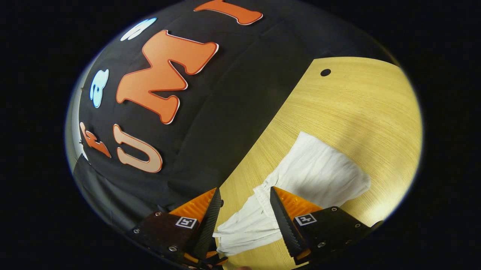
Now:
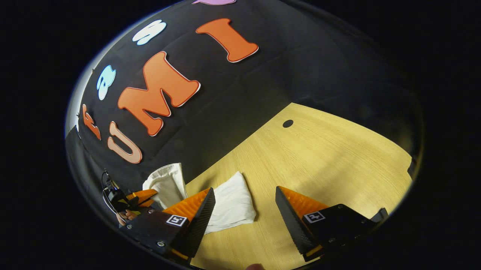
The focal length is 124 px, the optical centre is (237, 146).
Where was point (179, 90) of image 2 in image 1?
[193, 55]
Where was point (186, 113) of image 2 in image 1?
[207, 80]
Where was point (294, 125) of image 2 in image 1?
[334, 71]
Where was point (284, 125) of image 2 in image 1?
[322, 74]
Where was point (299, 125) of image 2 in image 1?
[339, 70]
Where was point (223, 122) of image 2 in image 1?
[256, 85]
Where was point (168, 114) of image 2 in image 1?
[184, 86]
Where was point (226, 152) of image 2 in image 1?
[267, 124]
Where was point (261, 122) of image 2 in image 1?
[295, 80]
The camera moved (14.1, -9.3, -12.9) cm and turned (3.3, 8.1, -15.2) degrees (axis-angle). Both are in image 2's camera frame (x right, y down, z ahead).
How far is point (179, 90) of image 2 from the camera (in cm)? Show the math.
Same point in image 1: (193, 55)
Lens distortion: too large to triangulate
Depth ~ 40.8 cm
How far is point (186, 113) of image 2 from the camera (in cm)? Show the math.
Same point in image 1: (207, 80)
Lens distortion: too large to triangulate
Depth ~ 48.9 cm
